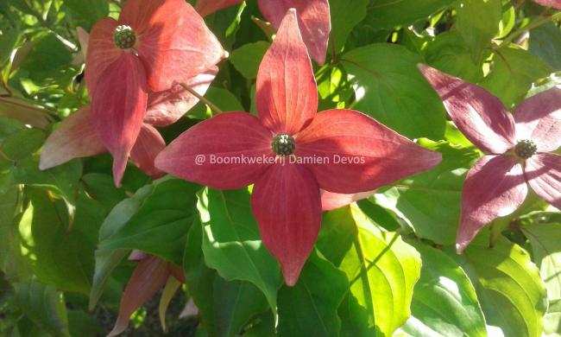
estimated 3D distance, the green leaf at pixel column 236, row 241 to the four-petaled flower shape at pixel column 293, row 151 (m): 0.041
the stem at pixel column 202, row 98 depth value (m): 0.295
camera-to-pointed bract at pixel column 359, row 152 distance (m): 0.263
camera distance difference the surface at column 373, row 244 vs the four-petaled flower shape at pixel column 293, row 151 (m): 0.042
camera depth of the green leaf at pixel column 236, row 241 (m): 0.296
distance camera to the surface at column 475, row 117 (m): 0.290
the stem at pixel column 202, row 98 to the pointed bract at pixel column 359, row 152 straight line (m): 0.061
